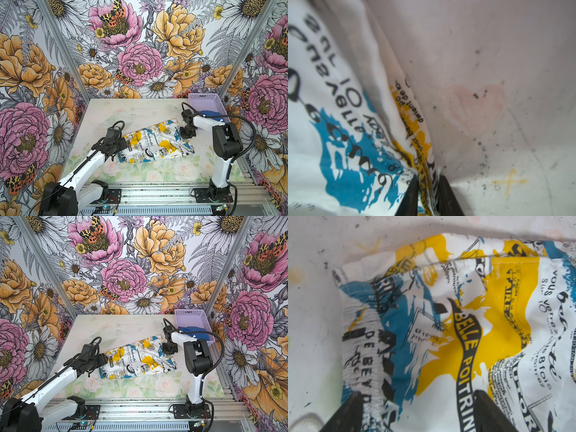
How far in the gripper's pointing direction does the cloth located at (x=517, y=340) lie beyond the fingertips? Depth-wise, along the approach, the cloth located at (x=517, y=340) lies in front of the fingers by 7.1 centimeters.
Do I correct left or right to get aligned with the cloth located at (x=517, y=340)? To grasp the cloth located at (x=517, y=340), the jaws have to slide right.
